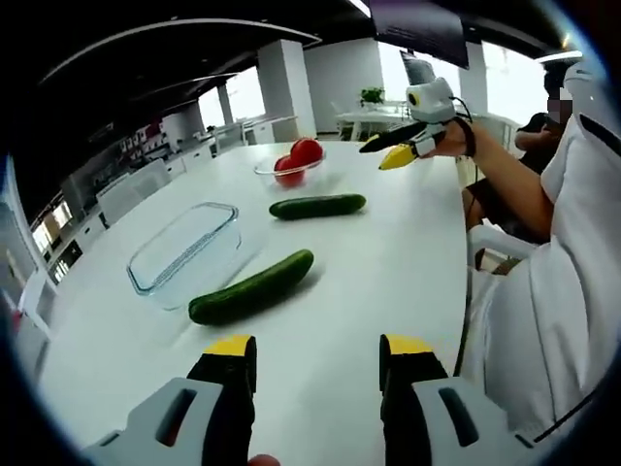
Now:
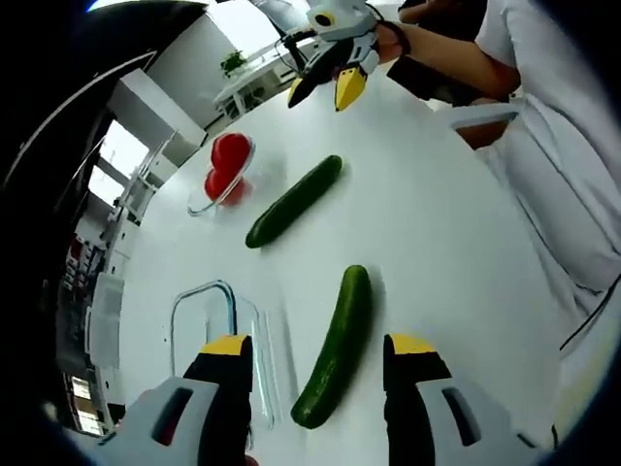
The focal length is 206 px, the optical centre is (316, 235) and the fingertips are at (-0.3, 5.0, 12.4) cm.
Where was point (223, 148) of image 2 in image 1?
[304, 145]
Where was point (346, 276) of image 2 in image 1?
[299, 252]
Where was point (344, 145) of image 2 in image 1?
[382, 197]
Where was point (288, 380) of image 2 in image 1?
[218, 286]
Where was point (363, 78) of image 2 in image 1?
[412, 156]
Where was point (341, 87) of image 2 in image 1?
[390, 153]
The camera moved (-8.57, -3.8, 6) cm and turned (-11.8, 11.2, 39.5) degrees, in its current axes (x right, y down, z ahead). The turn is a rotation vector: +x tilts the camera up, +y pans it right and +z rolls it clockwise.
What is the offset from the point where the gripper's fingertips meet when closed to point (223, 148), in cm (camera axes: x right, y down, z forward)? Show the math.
Match in image 1: (304, 145)
Lens distortion: too large to triangulate
Estimated depth ~ 26.5 cm
Right of the camera ~ -13.9 cm
Down from the camera ~ -13.1 cm
From the fingertips = (right, down, depth) - fingertips = (-13.9, -13.1, 26.5) - (-0.3, 5.0, 12.4) = (-13.6, -18.1, 14.1) cm
Between the fingers? no
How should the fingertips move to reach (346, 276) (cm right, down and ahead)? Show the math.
Match in image 1: (299, 252)
Lens distortion: small
Corrected for the turn = (299, 252) rotated by (11.8, -11.2, -39.5) degrees = (261, 233)
Disparity in x = 261 - 346 = -85 px
Pixels from centre = 261 - 316 = -55 px
Depth = (focal length * move right - pixels from centre * move ahead) / disparity = (206 * (-8.57) - (-55) * 6) / (-85) = (-1765.42 - (-330)) / (-85) = -1435.42 / (-85) = 16.9 cm
Right of the camera = (x - centre x) * depth / focal length = (346 - 316) * 16.9 / 206 = 2.5 cm
Down from the camera = (y - centre y) * depth / focal length = (276 - 235) * 16.9 / 206 = 3.4 cm
From the fingertips = (right, down, depth) - fingertips = (2.5, 3.4, 16.9) - (-0.3, 5.0, 12.4) = (2.8, -1.6, 4.5) cm
Between the fingers? no
